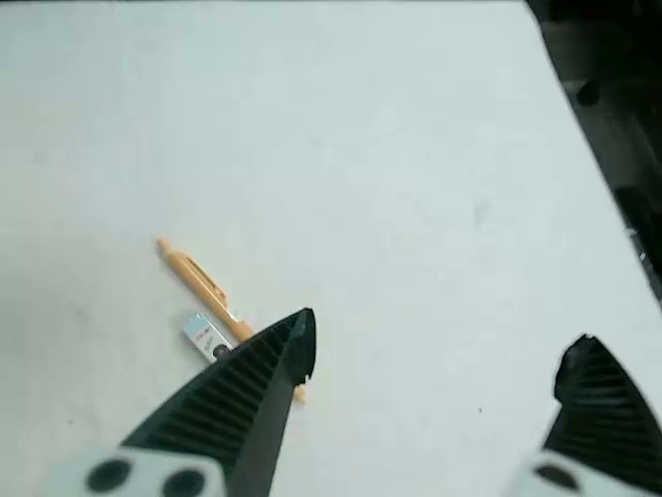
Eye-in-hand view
the spot at pixel column 598, row 51 range from camera	165.0 cm.
dist the spot at pixel column 467, row 21 to the spot at pixel column 383, row 404	38.3 cm.
the spot at pixel column 467, row 21 vs the spot at pixel column 260, row 20 nearer camera	The spot at pixel column 260, row 20.
real distance the spot at pixel column 260, row 20 to the spot at pixel column 92, row 28	13.1 cm.
camera depth of the spot at pixel column 278, row 295	34.3 cm.
range to the spot at pixel column 383, row 404	34.2 cm.
range the spot at pixel column 598, row 51 to the spot at pixel column 278, row 295	177.3 cm.
